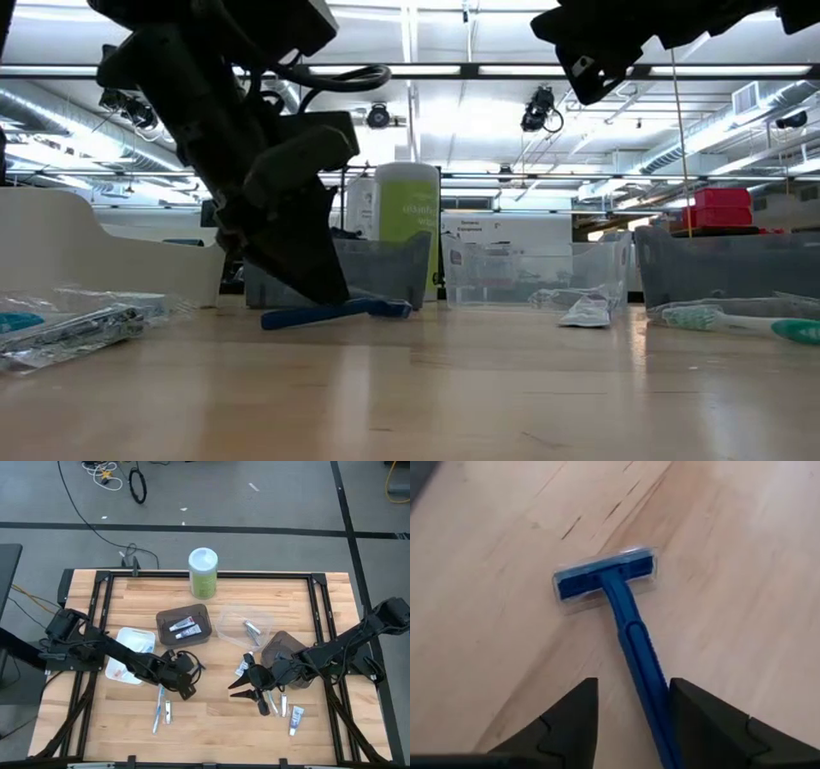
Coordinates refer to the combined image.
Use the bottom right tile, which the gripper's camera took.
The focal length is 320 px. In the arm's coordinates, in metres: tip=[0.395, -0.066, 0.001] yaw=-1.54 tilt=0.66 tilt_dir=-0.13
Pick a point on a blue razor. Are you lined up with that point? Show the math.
Blue razor: at (628, 621)
Spot straight below the gripper: (636, 695)
Offset right in the picture ≈ -0.005 m
Offset up in the picture ≈ 0.022 m
Picture right, in the arm's axes = (cos(yaw), sin(yaw)) = (cos(-1.54), sin(-1.54)) = (0.031, -1.000)
Picture up, in the arm's axes = (-sin(yaw), cos(yaw)) = (1.000, 0.031)
Move = offset right × picture right + offset up × picture up = -0.005 × (0.031, -1.000) + 0.022 × (1.000, 0.031) = (0.022, 0.006) m
New position = tip + move = (0.395, -0.066) + (0.022, 0.006) = (0.417, -0.060) m
Length of the move = √(0.022² + 0.006²) = 0.023 m
Lined up (within 0.02 m)? 0.023 ≥ 0.02, so no
